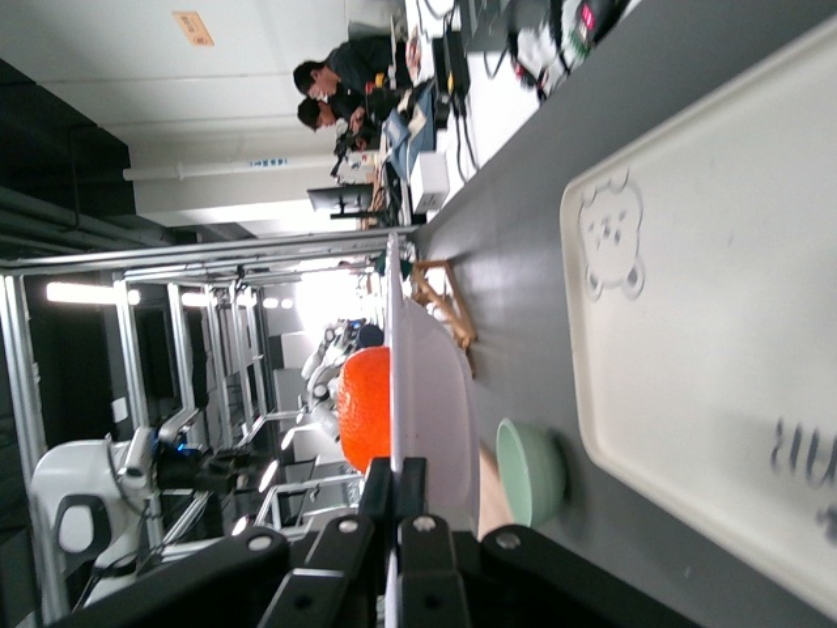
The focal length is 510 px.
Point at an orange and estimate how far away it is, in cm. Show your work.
Position in the image: (364, 376)
Endpoints: (363, 348), (363, 471)
Apparent size = 471 - 348 = 123 px
Actual size ≈ 5.8 cm
Depth = focal length × actual size / apparent size = 510 × 5.8 / 123 = 24.0 cm
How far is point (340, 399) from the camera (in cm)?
24.0
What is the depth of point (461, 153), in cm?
99.8
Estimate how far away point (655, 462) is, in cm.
39.0
